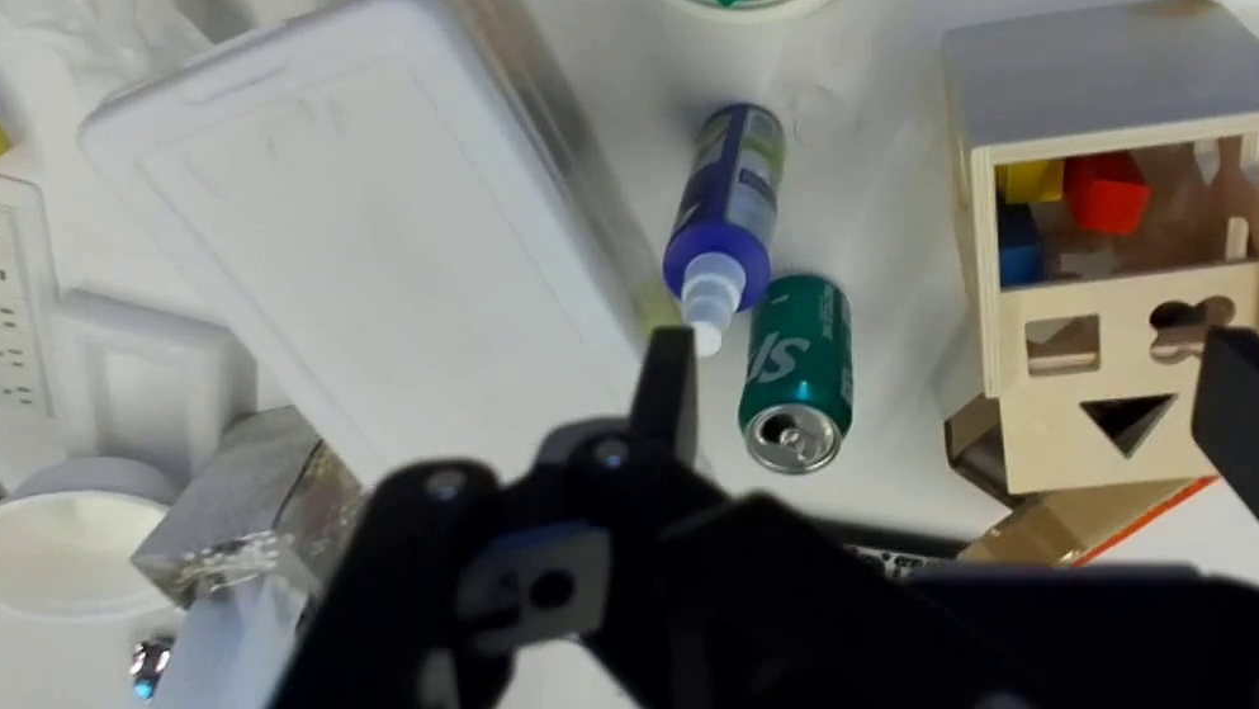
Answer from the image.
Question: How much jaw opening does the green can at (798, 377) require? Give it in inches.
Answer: 2.4

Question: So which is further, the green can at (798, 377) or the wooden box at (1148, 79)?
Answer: green can

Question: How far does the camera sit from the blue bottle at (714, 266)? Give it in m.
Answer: 0.419

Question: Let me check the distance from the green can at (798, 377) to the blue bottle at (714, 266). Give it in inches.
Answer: 4.8

